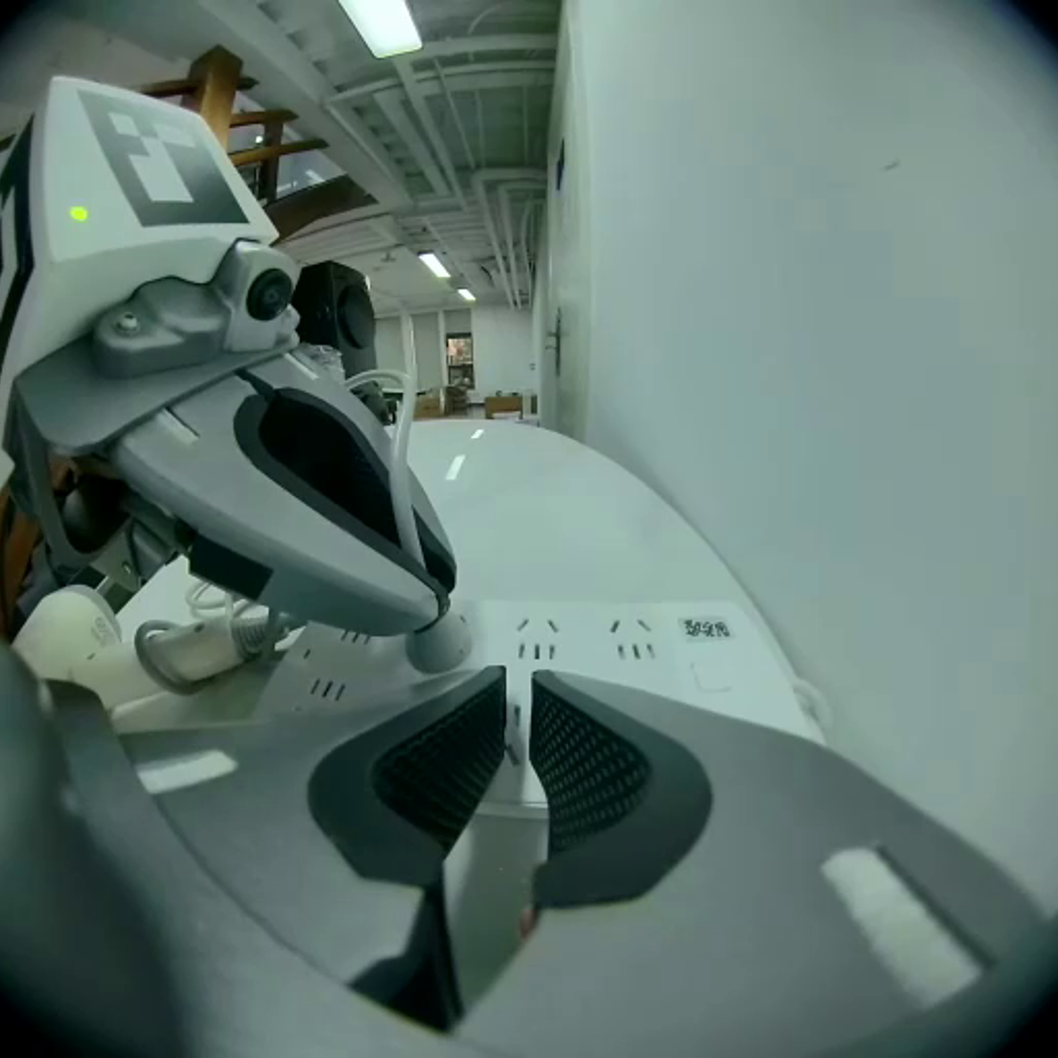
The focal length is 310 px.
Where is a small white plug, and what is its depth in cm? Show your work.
Location: (439, 641)
Edge pixels: (414, 664), (469, 627)
Apparent size = sqrt((469 - 414)**2 + (664 - 627)**2) = 66 px
Physical size ~ 2.9 cm
Distance from the camera = focal length * physical size / apparent size = 310 * 2.9 / 66 = 13.6 cm
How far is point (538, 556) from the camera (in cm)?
24.9
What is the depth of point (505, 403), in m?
4.11
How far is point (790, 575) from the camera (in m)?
0.15
